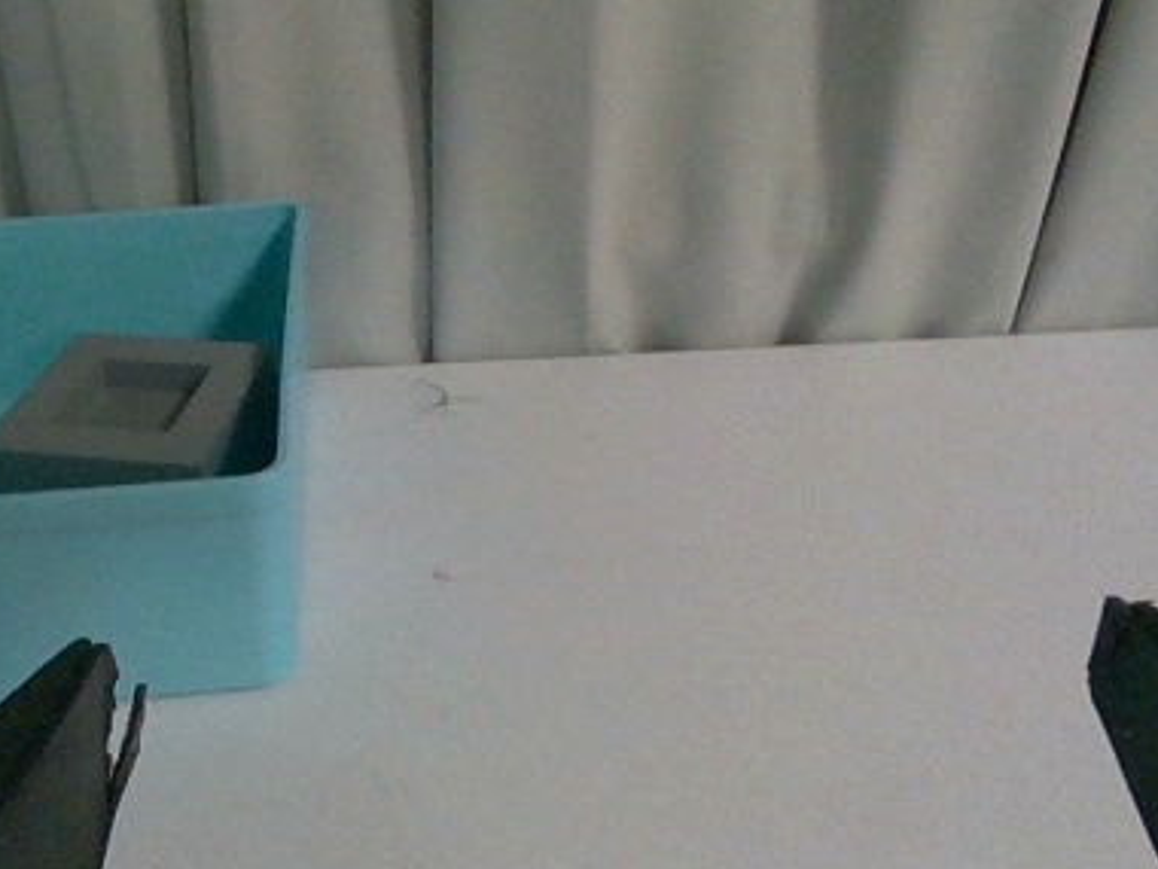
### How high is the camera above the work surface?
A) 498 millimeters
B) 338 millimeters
B)

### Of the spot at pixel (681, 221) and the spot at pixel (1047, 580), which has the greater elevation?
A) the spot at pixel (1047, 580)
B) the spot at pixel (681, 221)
B)

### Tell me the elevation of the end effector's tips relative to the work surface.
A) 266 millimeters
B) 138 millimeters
A)

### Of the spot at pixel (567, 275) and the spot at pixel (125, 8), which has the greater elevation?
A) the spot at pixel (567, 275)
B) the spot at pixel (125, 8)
B)

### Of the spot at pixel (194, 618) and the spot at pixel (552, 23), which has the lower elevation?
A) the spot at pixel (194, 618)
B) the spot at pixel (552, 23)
A)

